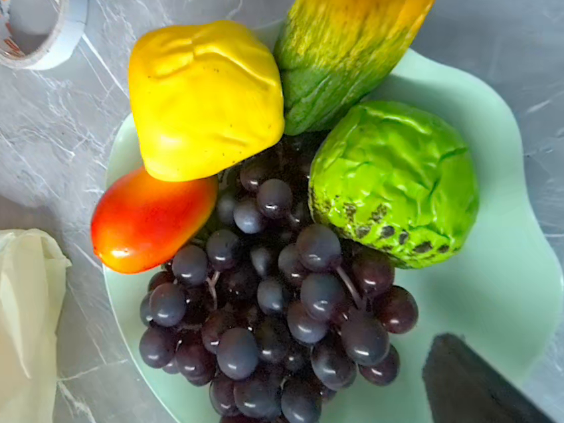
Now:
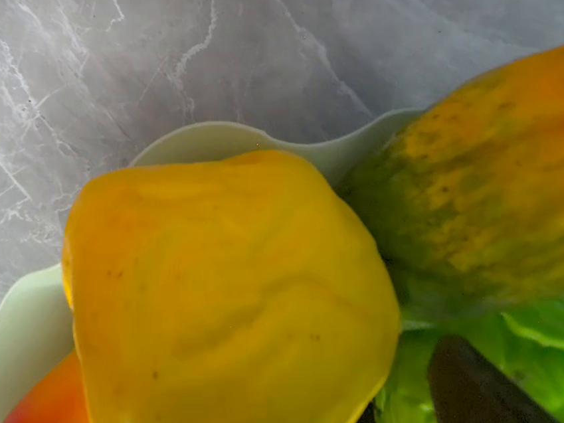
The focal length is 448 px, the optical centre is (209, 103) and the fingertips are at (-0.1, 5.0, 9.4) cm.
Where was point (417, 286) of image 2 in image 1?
[293, 75]
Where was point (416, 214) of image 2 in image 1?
[288, 37]
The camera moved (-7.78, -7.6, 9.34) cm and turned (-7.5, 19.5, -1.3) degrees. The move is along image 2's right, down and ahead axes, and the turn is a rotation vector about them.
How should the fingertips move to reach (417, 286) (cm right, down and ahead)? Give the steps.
Same point in image 1: (293, 75)
Lens distortion: small
Corrected for the turn = (293, 75) rotated by (7.5, -19.5, 1.3) degrees = (140, 15)
Parallax in x = 140 - 417 = -277 px
Pixels from centre = 140 - 209 = -69 px
Depth = (focal length · move right - pixels from centre · move ahead) / parallax = (448 · (-7.78) - (-69) · 9.34) / (-277) = (-3485.44 - (-644.46)) / (-277) = -2840.98 / (-277) = 10.3 cm
Right of the camera ≈ 4.8 cm
Down from the camera ≈ 3.9 cm
From the fingertips = (right, down, depth) - fingertips = (4.8, 3.9, 10.3) - (-0.1, 5.0, 9.4) = (4.9, -1.1, 0.9) cm
Between the fingers? maybe
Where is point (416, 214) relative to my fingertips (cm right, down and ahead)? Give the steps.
Same point in image 1: (288, 37)
Lens distortion: small
Corrected for the turn = (288, 37) rotated by (7.5, -19.5, 1.3) degrees = (136, -25)
Parallax in x = 136 - 416 = -280 px
Pixels from centre = 136 - 209 = -73 px
Depth = (focal length · move right - pixels from centre · move ahead) / parallax = (448 · (-7.78) - (-73) · 9.34) / (-280) = (-3485.44 - (-681.82)) / (-280) = -2803.62 / (-280) = 10.0 cm
Right of the camera ≈ 4.6 cm
Down from the camera ≈ 2.3 cm
From the fingertips = (right, down, depth) - fingertips = (4.6, 2.3, 10.0) - (-0.1, 5.0, 9.4) = (4.7, -2.7, 0.6) cm
Between the fingers? no
